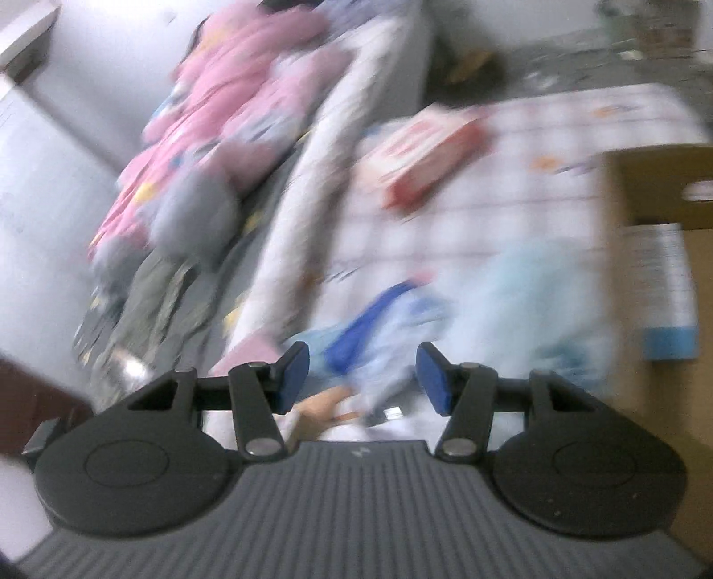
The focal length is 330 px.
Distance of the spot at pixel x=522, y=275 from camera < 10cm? nope
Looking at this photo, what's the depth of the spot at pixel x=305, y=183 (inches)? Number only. 20.2
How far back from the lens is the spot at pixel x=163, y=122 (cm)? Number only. 134.2
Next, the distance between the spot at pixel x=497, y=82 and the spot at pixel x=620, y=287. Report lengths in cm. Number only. 138.6
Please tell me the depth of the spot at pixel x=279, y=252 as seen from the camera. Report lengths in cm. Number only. 44.6
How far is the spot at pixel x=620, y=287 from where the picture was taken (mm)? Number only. 166
